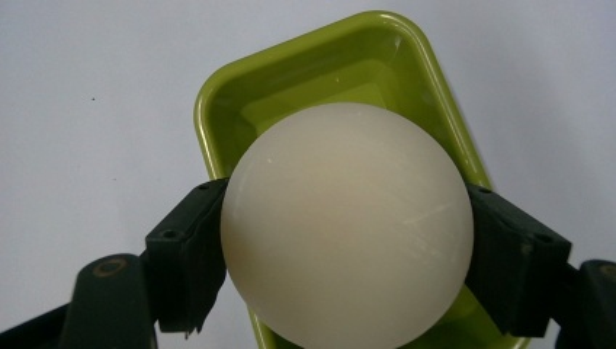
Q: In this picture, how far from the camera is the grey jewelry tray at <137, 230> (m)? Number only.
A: Not visible
Q: Locate a cream-white rounded soap bar with one point.
A: <346, 224>
Q: What's the depth to point <369, 211> (m)? Number only.
A: 0.070
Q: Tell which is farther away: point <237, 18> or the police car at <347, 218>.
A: Not in the image
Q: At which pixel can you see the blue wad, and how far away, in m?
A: No blue wad in this image
